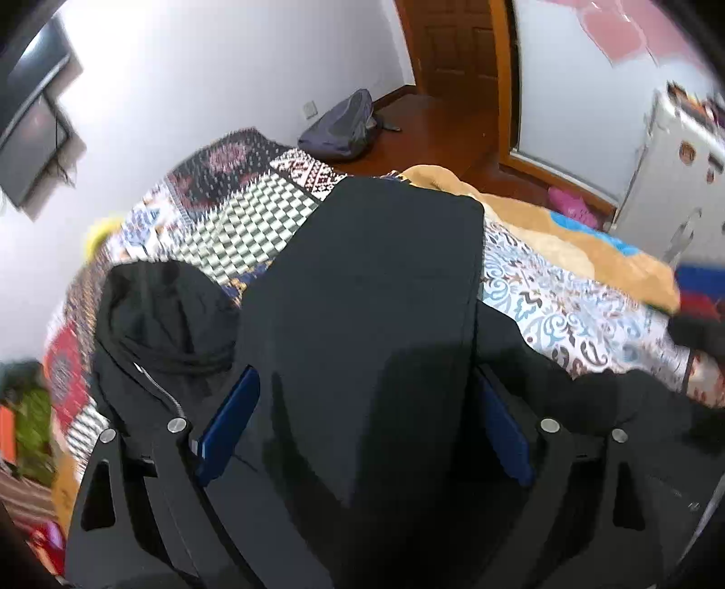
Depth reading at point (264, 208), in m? 0.409
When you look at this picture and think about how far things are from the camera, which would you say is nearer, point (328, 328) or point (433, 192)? point (328, 328)
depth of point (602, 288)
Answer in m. 0.153
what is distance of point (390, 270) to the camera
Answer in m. 0.158
